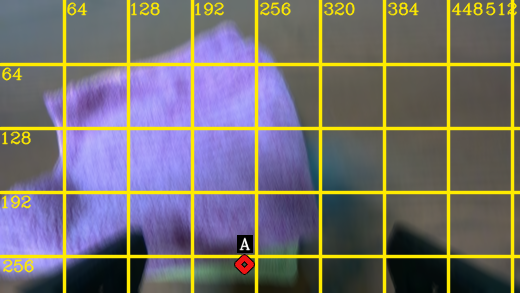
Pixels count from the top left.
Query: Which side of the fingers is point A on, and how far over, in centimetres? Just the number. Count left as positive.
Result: 0.9
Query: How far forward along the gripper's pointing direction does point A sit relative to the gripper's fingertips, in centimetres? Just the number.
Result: 3.8
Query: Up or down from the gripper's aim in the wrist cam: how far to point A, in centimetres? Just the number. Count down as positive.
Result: 5.8
